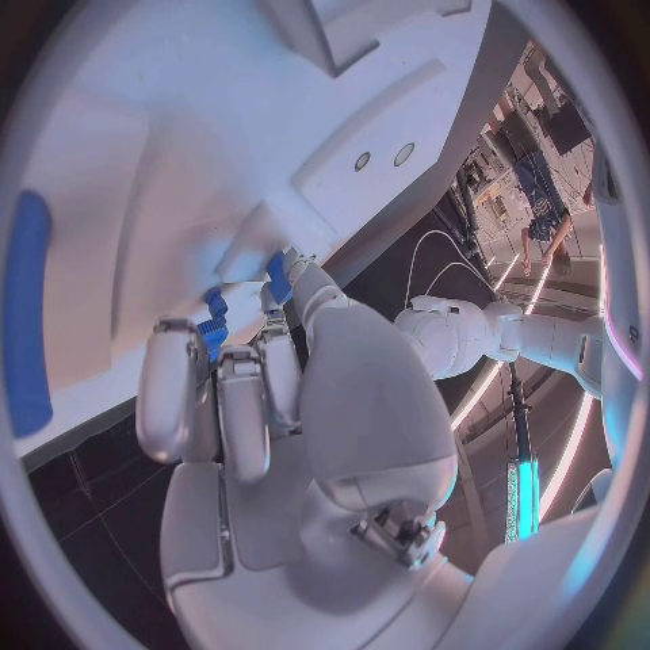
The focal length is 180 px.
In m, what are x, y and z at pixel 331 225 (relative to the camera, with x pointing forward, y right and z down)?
(0.153, 0.010, -0.070)

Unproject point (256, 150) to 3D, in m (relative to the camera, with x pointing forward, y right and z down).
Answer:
(0.060, -0.026, -0.058)

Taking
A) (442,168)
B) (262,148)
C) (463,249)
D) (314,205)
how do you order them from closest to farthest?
(262,148), (314,205), (442,168), (463,249)

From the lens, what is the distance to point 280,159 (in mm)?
72

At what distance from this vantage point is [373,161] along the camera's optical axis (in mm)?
102

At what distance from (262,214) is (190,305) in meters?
0.075

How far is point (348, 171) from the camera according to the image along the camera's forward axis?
9.7cm

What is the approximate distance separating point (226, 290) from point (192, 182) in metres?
0.090

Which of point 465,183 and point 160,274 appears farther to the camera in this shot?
point 465,183

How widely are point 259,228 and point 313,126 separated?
53 millimetres

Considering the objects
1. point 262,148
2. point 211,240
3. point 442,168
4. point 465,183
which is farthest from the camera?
point 465,183

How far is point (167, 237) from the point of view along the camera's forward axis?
60mm

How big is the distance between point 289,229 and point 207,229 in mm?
57

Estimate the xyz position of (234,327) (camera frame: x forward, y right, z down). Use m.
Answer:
(0.215, -0.106, 0.002)

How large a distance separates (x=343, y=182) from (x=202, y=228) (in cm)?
8.6

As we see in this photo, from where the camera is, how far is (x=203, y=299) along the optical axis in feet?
0.397

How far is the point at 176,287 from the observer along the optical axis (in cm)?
8.9

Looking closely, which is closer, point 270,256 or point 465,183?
point 270,256

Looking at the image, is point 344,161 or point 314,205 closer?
point 344,161

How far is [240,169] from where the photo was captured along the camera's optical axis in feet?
0.206

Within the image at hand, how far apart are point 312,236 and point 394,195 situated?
12.3 centimetres

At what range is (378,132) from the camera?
3.10 inches

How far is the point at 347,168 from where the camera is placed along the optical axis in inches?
3.72
